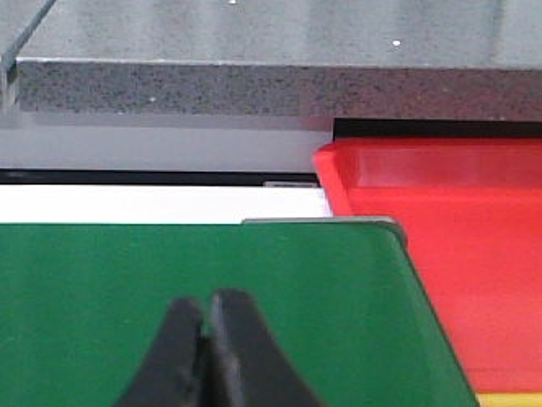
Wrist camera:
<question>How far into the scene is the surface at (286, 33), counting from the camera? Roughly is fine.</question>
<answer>56 cm</answer>
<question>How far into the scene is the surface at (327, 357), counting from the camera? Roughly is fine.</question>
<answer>30 cm</answer>
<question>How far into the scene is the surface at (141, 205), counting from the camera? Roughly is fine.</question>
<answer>52 cm</answer>
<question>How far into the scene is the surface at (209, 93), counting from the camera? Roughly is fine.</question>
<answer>51 cm</answer>
